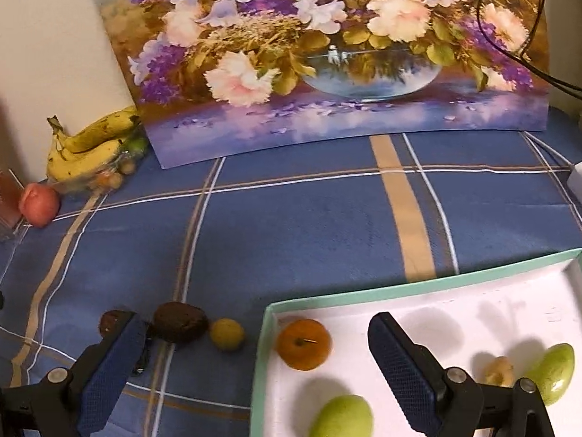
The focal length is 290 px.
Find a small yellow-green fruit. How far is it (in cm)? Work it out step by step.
Location: (227, 334)
Endpoints: (208, 334), (245, 334)
Size in the image = 245 - 208 = 37 px
Actual size ≈ 2.8 cm
Depth = focal length × actual size / size in the image = 290 × 2.8 / 37 = 21.9 cm
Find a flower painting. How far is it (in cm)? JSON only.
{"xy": [326, 27], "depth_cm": 24.9}
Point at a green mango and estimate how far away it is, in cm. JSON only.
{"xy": [341, 433], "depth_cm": 12.4}
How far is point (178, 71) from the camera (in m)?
0.31
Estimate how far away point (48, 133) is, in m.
0.46
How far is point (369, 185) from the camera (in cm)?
26.8
